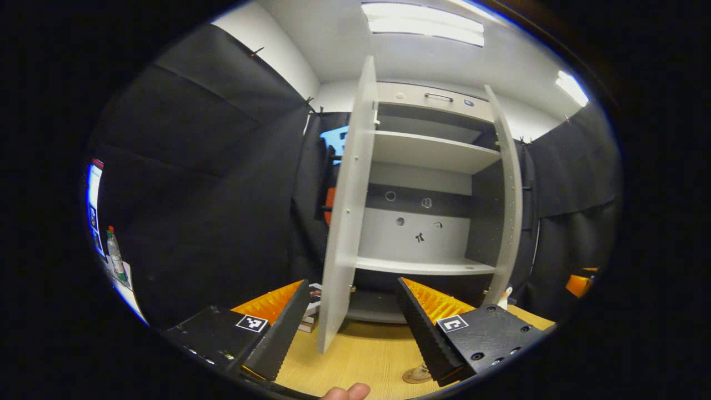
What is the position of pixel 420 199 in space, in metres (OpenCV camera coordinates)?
(0.252, -0.017, 0.709)

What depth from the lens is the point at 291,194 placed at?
1036 millimetres

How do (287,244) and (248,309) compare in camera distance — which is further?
(287,244)

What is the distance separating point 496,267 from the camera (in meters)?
0.39

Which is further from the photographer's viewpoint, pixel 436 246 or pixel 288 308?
pixel 436 246

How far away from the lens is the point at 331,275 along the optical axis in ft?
0.66

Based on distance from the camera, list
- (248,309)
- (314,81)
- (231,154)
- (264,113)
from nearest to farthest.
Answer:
(248,309) < (231,154) < (264,113) < (314,81)

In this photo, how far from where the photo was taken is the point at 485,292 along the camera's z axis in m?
0.40

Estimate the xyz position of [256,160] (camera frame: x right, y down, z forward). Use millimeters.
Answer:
(-509, -243, 766)

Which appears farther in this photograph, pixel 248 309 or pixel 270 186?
pixel 270 186

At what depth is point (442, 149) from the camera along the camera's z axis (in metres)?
0.52

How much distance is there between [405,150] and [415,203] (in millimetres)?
250

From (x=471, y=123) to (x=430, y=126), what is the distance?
171mm

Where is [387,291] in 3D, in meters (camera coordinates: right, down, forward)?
(0.116, 0.415, 0.654)

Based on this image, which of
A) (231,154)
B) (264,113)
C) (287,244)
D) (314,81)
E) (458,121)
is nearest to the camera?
(458,121)

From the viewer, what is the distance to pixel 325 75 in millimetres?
1649

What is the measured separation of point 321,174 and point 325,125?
17.53 inches

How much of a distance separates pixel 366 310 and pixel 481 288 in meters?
0.40

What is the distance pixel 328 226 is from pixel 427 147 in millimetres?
748

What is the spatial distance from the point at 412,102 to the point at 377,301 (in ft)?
2.64

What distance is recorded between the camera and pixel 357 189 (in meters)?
0.32

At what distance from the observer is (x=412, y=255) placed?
2.290 feet

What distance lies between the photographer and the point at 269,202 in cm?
86.7
